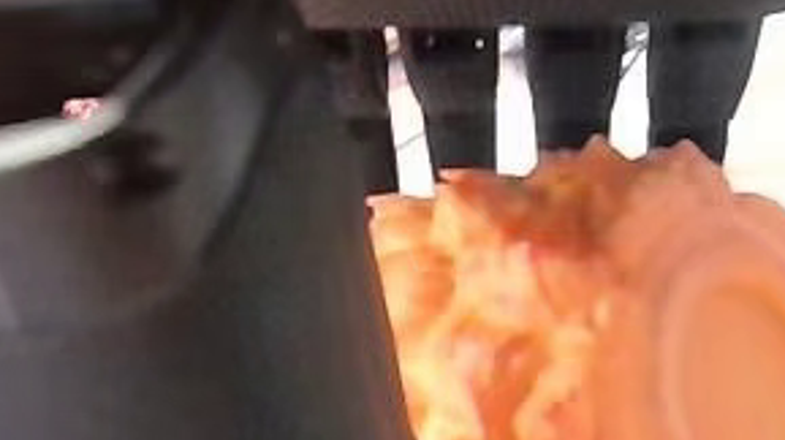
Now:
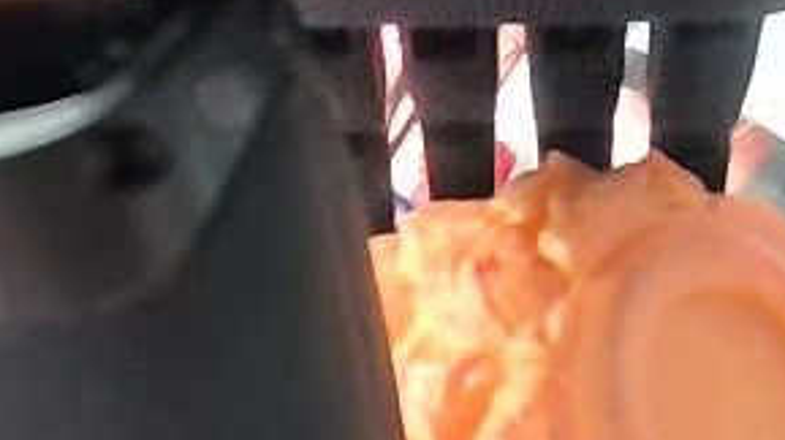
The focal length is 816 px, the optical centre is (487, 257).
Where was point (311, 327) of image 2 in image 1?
on the gripper
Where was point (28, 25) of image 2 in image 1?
on the gripper
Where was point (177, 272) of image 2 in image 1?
on the gripper
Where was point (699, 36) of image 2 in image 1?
on the gripper
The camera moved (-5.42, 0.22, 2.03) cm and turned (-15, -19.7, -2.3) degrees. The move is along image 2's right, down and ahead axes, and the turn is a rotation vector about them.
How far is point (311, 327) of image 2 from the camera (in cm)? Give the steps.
In image 1: it moves with the camera, so can't triangulate
Depth: about 5.4 cm
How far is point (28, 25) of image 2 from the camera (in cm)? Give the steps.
In image 1: it moves with the camera, so can't triangulate
Depth: about 4.6 cm
